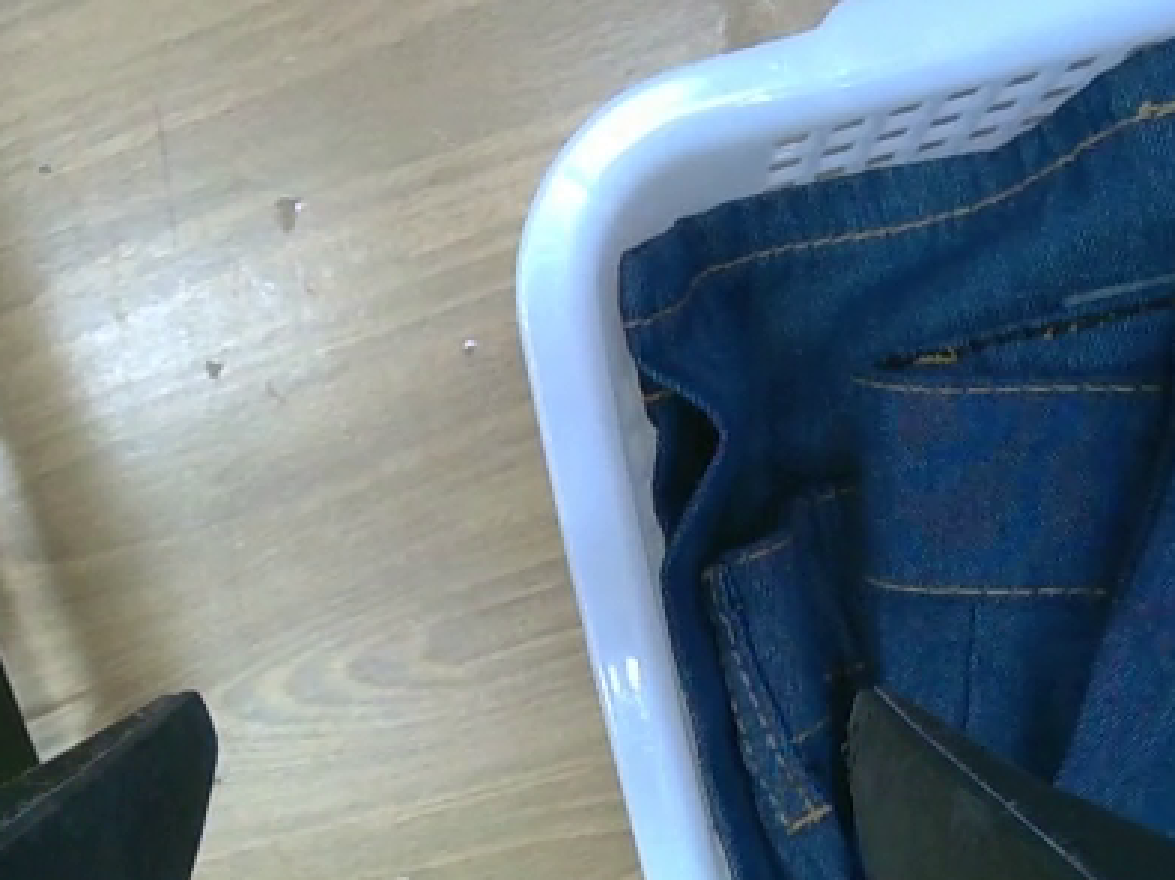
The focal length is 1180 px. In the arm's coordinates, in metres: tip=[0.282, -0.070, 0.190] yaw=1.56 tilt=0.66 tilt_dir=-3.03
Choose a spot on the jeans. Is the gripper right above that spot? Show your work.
Jeans: pixel (893, 508)
Spot straight below the gripper: (573, 589)
Gap right in the image: about 0.059 m
Gap up in the image: about 0.015 m
Image right, in the arm's axes = (cos(yaw), sin(yaw)) = (cos(1.56), sin(1.56)) = (0.011, 1.000)
Image up, in the arm's axes = (-sin(yaw), cos(yaw)) = (-1.000, 0.011)
Move = gap right * image right + gap up * image up = 0.059 * (0.011, 1.000) + 0.015 * (-1.000, 0.011) = (-0.014, 0.059) m
Target = tip + move = (0.282, -0.070) + (-0.014, 0.059) = (0.268, -0.011) m
Distance to move = sqrt((-0.014)^2 + 0.059^2) = 0.061 m
Lined up (within 0.02 m)? 0.061 >= 0.02, so no
